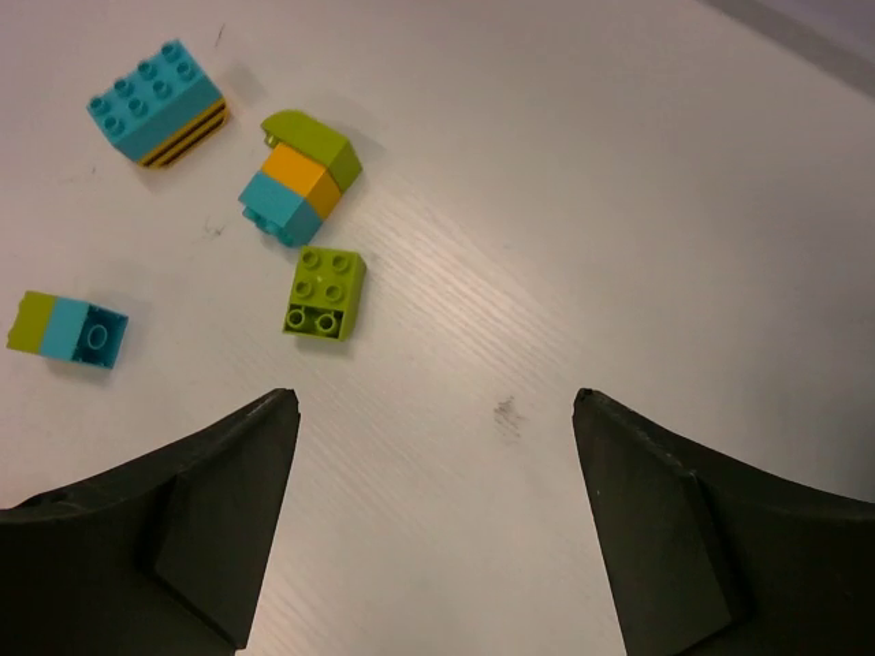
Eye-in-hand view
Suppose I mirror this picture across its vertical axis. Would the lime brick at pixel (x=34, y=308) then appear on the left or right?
right

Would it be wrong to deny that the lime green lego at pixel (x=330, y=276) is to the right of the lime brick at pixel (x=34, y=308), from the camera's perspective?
yes

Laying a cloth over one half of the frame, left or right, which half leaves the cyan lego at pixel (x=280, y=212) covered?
left

